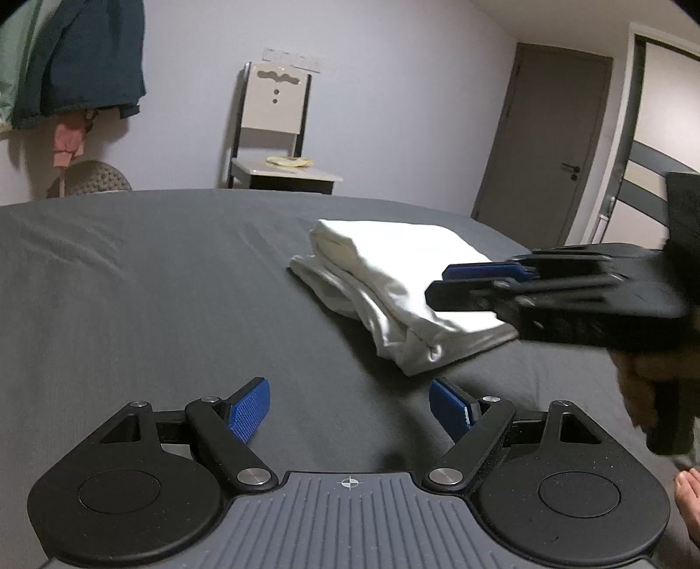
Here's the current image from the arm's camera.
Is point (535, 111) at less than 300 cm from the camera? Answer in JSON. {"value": true}
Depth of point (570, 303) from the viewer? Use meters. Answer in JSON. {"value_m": 0.115}
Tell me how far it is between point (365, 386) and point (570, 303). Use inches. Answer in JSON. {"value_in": 4.9}
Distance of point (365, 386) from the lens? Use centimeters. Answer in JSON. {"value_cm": 19.7}
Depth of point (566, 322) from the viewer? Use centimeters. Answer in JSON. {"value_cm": 11.4}
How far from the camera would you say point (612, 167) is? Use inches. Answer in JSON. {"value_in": 60.6}
